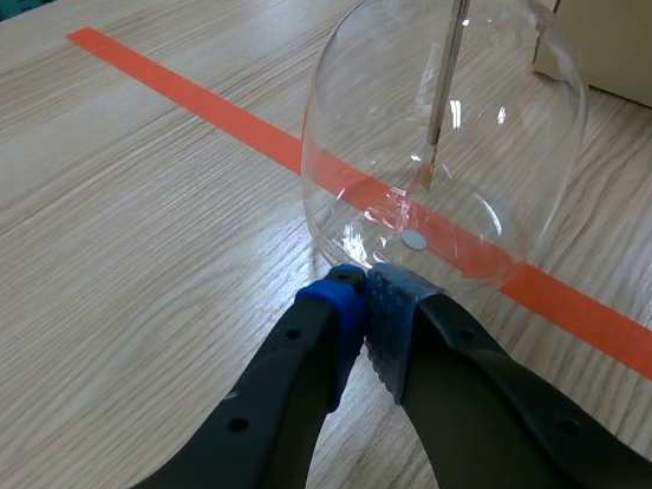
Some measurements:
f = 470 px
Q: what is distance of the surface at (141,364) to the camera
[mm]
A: Close to 167 mm.
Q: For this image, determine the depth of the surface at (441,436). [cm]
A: Around 9.1 cm.
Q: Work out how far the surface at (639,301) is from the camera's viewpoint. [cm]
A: Approximately 17.5 cm.
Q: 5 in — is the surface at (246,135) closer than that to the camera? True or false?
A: False.
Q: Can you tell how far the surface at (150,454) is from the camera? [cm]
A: I'd estimate 14.6 cm.
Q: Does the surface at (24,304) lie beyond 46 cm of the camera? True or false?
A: False.
